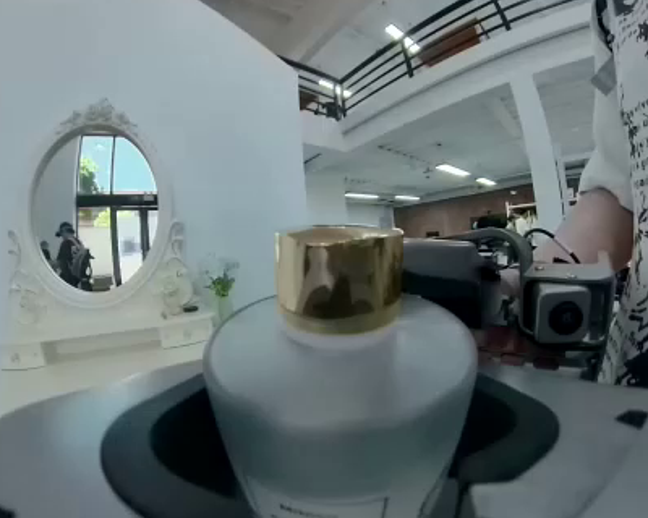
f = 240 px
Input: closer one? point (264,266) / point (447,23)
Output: Point (264,266), it seems.
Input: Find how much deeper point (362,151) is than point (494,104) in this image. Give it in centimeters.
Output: My estimate is 139 centimetres.
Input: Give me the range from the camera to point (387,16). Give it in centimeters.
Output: That's 242 centimetres.
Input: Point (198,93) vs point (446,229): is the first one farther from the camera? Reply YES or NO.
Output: NO
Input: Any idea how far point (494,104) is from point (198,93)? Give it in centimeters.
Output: The distance is about 316 centimetres.
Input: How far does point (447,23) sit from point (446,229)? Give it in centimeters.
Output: 367 centimetres
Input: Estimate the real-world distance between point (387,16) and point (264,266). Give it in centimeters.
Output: Estimated: 384 centimetres.
